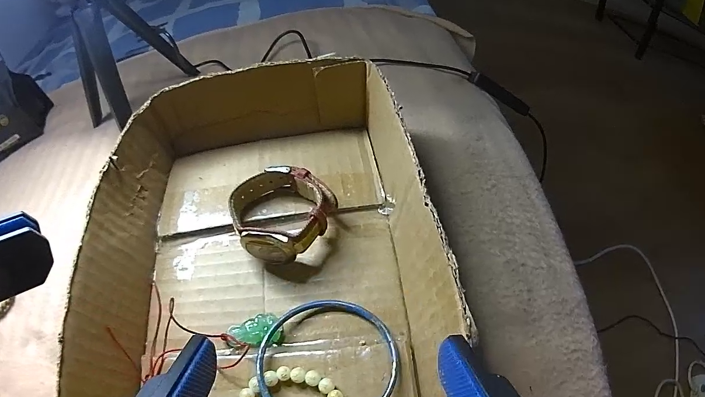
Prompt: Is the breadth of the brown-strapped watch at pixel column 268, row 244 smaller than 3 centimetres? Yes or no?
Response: No

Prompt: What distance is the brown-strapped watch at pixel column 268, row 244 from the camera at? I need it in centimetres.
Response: Roughly 19.7 centimetres

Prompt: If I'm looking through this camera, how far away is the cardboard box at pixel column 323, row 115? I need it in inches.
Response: Roughly 9.9 inches

